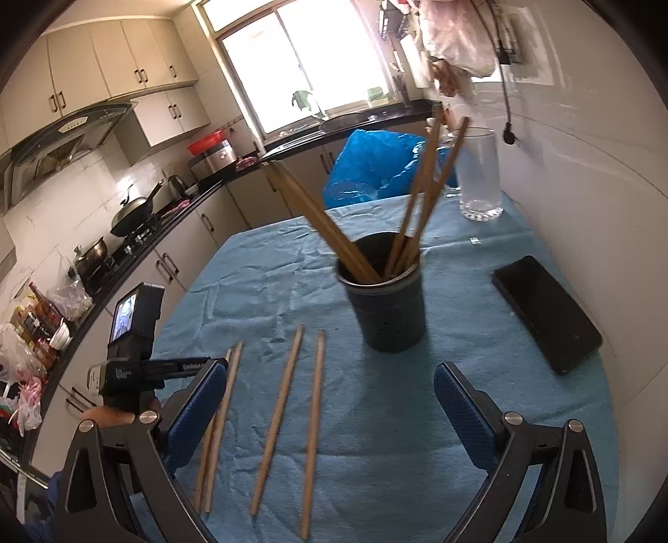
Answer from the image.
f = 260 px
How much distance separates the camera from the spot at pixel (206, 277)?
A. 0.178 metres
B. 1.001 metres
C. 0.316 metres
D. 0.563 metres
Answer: D
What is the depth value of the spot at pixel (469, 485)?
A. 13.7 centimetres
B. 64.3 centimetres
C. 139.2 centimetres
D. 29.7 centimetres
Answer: A
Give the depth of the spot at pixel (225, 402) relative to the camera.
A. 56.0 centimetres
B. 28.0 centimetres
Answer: B
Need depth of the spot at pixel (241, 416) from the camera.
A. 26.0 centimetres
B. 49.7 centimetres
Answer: A
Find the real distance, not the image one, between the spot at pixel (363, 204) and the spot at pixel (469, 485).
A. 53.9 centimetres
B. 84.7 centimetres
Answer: A
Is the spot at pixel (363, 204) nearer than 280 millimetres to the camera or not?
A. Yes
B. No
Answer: B
